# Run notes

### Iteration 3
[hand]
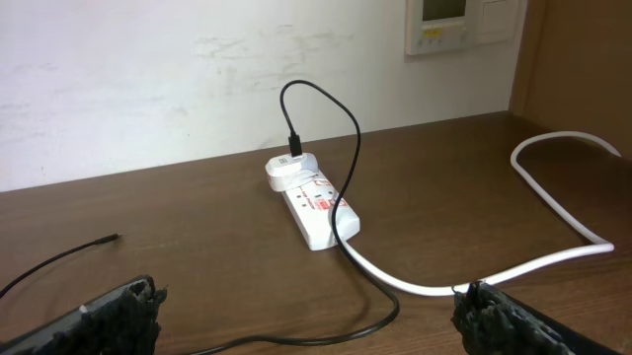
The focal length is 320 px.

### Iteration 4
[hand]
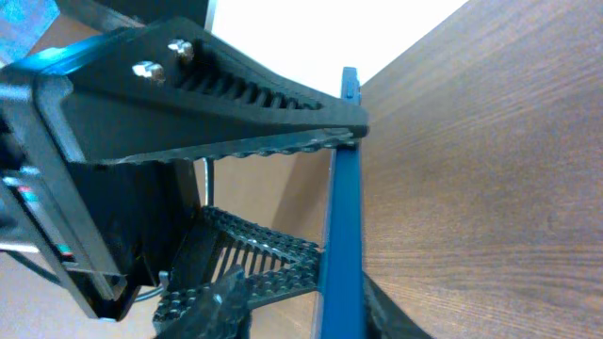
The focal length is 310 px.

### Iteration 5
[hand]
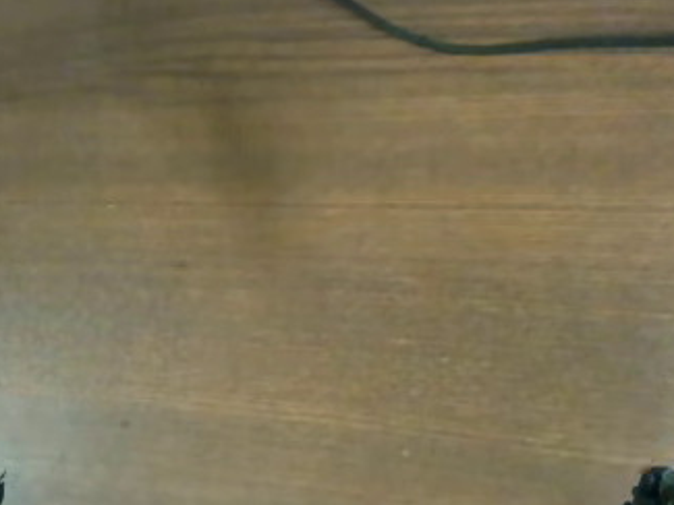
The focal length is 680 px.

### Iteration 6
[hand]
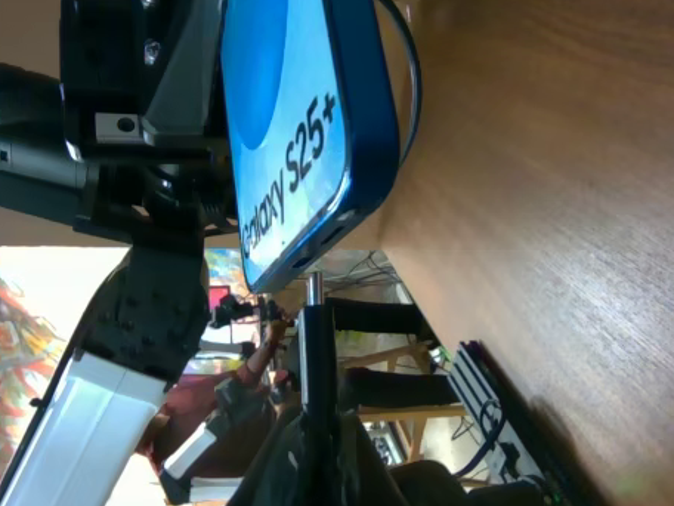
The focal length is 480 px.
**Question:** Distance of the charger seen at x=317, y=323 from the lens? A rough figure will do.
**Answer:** The depth is 10 cm.

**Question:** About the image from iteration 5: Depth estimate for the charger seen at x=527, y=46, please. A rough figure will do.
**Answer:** Close to 33 cm.

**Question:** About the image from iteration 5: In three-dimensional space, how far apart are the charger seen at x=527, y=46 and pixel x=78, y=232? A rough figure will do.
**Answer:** My estimate is 25 cm.

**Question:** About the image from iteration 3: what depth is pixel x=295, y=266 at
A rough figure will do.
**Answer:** Around 35 cm.

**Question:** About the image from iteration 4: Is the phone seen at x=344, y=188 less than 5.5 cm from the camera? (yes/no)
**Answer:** no

